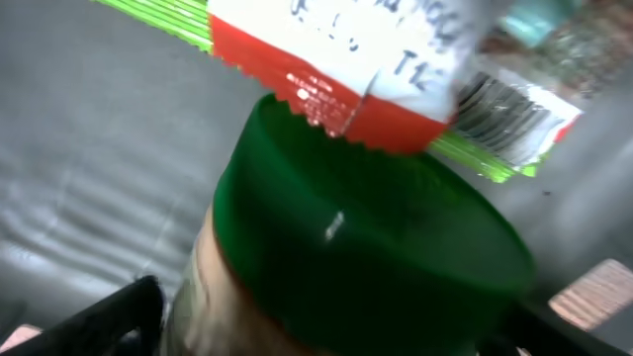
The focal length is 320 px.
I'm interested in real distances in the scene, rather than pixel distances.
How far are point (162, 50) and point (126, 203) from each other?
0.191ft

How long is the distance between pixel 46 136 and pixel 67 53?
3.1cm

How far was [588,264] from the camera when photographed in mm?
110

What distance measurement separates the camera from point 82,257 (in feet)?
0.426

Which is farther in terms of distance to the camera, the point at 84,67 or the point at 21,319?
the point at 21,319

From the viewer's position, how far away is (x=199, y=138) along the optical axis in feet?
0.345

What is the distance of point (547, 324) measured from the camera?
6.4 centimetres

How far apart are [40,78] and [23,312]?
0.093 m

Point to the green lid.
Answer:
[376, 267]

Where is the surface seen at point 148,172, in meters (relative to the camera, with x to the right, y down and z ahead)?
(-0.059, -0.002, 0.111)

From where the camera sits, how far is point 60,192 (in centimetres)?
11.6

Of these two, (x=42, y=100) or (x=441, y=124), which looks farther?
(x=42, y=100)

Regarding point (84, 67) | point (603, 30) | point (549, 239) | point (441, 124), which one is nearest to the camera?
point (441, 124)

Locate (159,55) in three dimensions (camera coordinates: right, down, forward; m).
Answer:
(-0.046, -0.036, 0.093)

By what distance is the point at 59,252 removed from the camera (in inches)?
5.08

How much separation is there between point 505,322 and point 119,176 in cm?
12.6

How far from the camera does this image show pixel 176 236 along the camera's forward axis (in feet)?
0.407

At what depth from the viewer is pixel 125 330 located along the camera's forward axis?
3.00 inches
